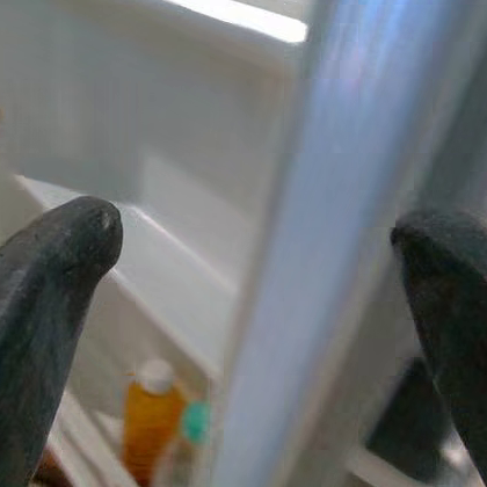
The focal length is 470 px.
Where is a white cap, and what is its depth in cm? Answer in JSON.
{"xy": [157, 373], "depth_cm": 45.9}
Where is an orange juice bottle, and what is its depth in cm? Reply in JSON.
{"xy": [154, 405], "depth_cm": 45.6}
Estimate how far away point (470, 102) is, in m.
0.200
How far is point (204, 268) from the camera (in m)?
0.392
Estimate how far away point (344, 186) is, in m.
0.204
